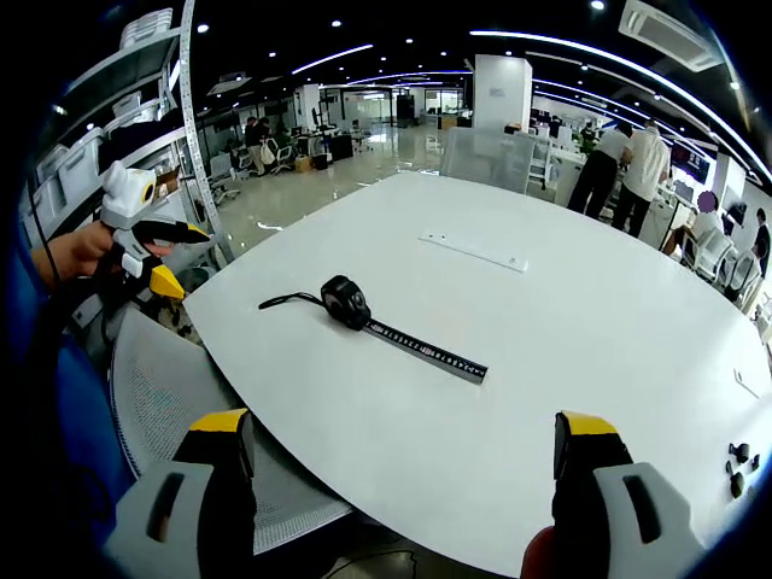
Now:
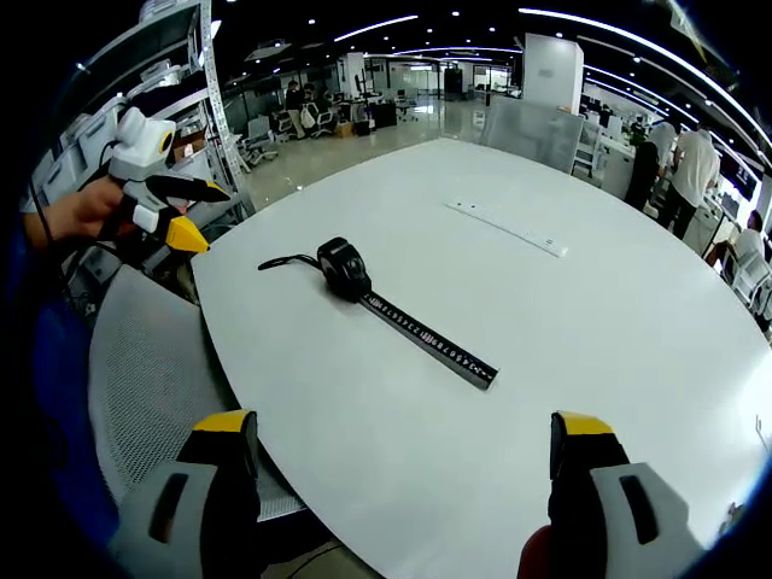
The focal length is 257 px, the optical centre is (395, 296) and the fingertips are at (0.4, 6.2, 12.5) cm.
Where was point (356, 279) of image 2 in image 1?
[359, 310]
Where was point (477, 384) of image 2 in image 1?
[472, 380]
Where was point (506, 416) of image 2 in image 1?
[500, 403]
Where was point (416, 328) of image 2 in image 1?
[416, 344]
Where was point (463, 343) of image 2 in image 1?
[455, 351]
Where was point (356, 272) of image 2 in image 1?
[359, 304]
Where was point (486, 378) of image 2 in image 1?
[479, 374]
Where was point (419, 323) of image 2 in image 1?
[417, 340]
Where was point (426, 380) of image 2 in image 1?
[427, 385]
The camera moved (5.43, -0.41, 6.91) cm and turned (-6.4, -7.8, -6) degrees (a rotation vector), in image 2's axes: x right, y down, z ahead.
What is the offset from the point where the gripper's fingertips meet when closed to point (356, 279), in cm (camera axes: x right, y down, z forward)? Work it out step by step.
Match in image 1: (359, 310)
Lens distortion: small
Without the rotation = (359, 310) rotated by (6.4, 7.8, 6) degrees = (394, 279)
Parallax in x = 394 − 356 = 38 px
Pixels from centre = 394 − 395 = -1 px
Depth = (focal length × move right − pixels from centre × move ahead) / parallax = (257 × 5.43 − (-1) × 6.91) / 38 = (1395.51 − (-6.91)) / 38 = 1402.42 / 38 = 36.9 cm
Right of the camera ≈ -5.8 cm
Down from the camera ≈ -2.5 cm
From the fingertips = (right, down, depth) − fingertips = (-5.8, -2.5, 36.9) − (0.4, 6.2, 12.5) = (-6.2, -8.7, 24.4) cm
Between the fingers? no
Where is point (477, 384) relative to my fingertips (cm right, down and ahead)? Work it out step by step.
Match in image 1: (472, 380)
Lens distortion: small
Without the rotation = (472, 380) rotated by (6.4, 7.8, 6) degrees = (501, 362)
Parallax in x = 501 − 477 = 24 px
Pixels from centre = 501 − 395 = 106 px
Depth = (focal length × move right − pixels from centre × move ahead) / parallax = (257 × 5.43 − 106 × 6.91) / 24 = (1395.51 − 732.46) / 24 = 663.05 / 24 = 27.6 cm
Right of the camera ≈ 9.4 cm
Down from the camera ≈ 10.2 cm
From the fingertips = (right, down, depth) − fingertips = (9.4, 10.2, 27.6) − (0.4, 6.2, 12.5) = (9.0, 4.0, 15.1) cm
Between the fingers? no
